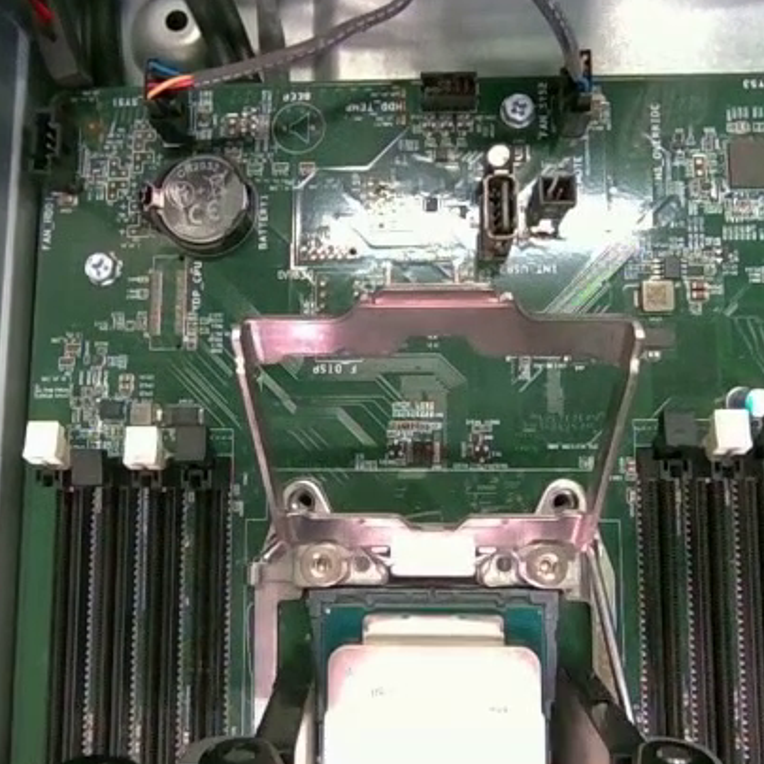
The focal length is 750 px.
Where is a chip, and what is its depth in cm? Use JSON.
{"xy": [753, 157], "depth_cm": 16.6}
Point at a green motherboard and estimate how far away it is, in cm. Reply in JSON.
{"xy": [698, 215], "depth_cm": 16.5}
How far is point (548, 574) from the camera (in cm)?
15.2
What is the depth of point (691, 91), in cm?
16.9
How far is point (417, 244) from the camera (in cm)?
16.7
